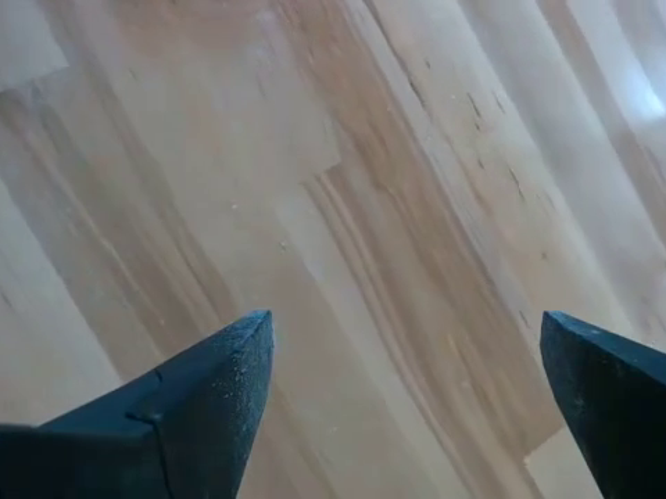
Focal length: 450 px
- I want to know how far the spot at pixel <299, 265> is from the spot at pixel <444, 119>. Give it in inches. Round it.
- Straight line: 4 inches.
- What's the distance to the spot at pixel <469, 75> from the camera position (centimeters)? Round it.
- Depth: 22 centimeters.
